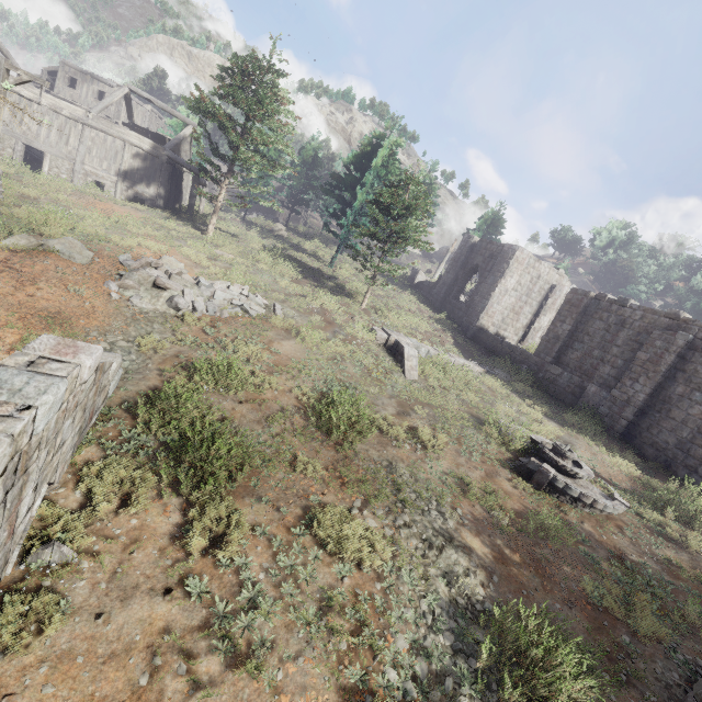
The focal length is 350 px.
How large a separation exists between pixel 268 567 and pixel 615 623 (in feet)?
21.8

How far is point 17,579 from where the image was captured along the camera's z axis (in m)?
4.42

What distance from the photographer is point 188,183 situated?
3192 centimetres

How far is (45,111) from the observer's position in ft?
71.0

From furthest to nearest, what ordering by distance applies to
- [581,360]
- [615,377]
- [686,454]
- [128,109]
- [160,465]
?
[128,109]
[581,360]
[615,377]
[686,454]
[160,465]

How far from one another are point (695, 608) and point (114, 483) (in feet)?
38.5

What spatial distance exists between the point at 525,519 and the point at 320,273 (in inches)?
781

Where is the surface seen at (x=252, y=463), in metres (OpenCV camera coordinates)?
(-2.00, 2.29, 7.14)

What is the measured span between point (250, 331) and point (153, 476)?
6869 millimetres

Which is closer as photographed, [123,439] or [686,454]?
[123,439]

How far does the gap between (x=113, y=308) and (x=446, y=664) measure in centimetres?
1128

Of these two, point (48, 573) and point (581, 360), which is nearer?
point (48, 573)

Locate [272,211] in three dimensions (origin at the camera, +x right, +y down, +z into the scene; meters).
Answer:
(-11.93, -21.28, 53.41)

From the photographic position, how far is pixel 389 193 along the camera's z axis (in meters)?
17.7

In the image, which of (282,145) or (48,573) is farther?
(282,145)

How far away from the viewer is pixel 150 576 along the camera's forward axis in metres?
4.98

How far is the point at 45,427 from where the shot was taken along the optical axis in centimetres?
419

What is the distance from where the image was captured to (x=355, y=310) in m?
19.5

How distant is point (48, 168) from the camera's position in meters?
22.5

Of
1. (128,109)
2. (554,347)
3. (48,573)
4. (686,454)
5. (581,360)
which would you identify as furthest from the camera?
(128,109)

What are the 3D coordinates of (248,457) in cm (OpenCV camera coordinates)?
(-223, 232, 763)

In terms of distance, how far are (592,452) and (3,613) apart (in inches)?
647

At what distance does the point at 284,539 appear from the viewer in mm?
6191
